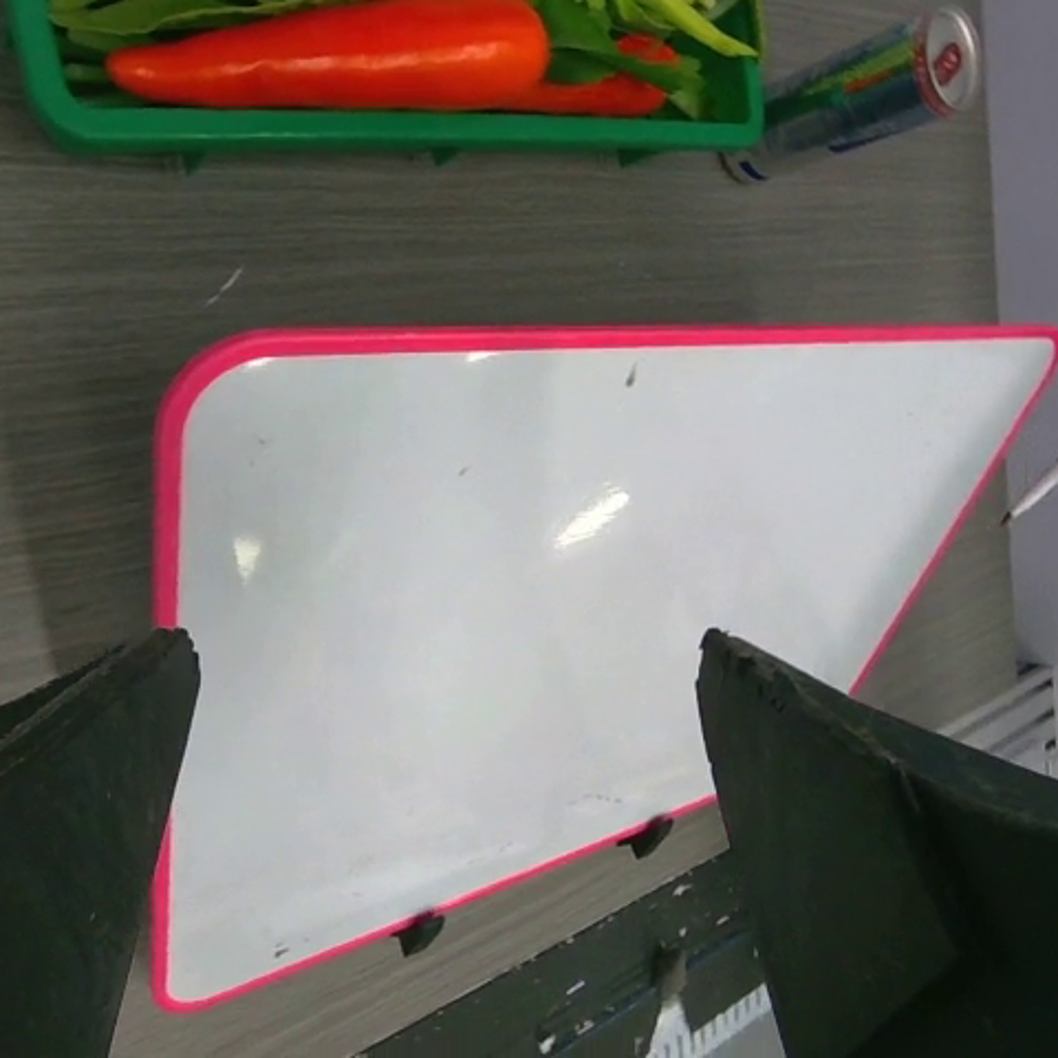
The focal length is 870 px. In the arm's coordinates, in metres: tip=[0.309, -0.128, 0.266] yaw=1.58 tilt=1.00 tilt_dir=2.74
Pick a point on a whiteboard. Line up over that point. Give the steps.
Whiteboard: pixel (452, 552)
Spot straight below the gripper: (239, 600)
Error right in the image: about 0.068 m
Error up in the image: about 0.013 m
Image right, in the arm's axes = (cos(yaw), sin(yaw)) = (cos(1.58), sin(1.58)) = (-0.009, 1.000)
Image up, in the arm's axes = (-sin(yaw), cos(yaw)) = (-1.000, -0.009)
Move = error right * image right + error up * image up = 0.068 * (-0.009, 1.000) + 0.013 * (-1.000, -0.009) = (-0.014, 0.068) m
New position = tip + move = (0.309, -0.128) + (-0.014, 0.068) = (0.295, -0.060) m
Distance to move = sqrt((-0.014)^2 + 0.068^2) = 0.069 m
Already lined up (within 0.02 m)? 0.069 >= 0.02, so no
